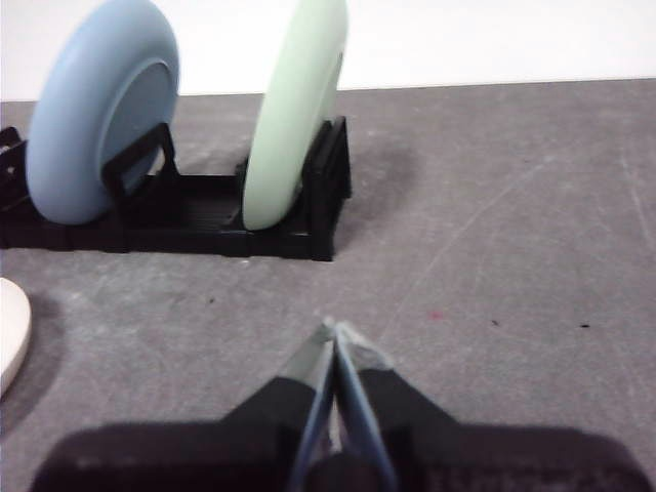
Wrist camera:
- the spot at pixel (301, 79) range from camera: 28.2 centimeters
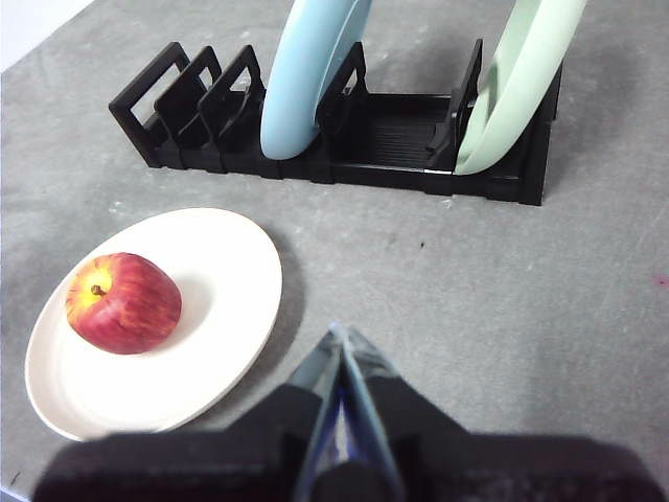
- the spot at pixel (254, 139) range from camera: 49.9 centimeters
